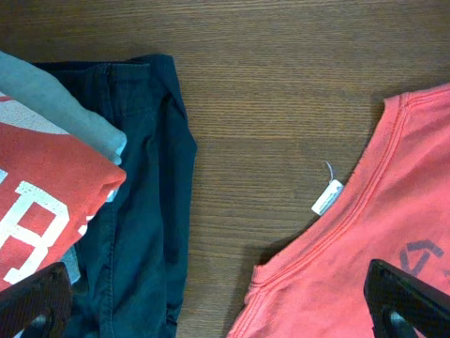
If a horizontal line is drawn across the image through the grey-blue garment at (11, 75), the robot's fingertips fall below it.
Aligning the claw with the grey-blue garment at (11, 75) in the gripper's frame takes 14.4 centimeters to the left and 3.9 centimeters up.
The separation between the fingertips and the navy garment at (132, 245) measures 15.4 centimeters.
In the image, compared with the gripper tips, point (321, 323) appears lower.
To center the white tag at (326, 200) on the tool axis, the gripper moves 9.2 centimeters to the right and 6.7 centimeters down.
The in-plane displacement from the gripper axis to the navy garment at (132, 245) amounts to 6.6 centimeters to the left and 8.2 centimeters down.
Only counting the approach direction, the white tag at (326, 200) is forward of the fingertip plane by 15.3 centimeters.
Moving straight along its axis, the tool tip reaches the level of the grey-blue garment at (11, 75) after 14.4 centimeters.
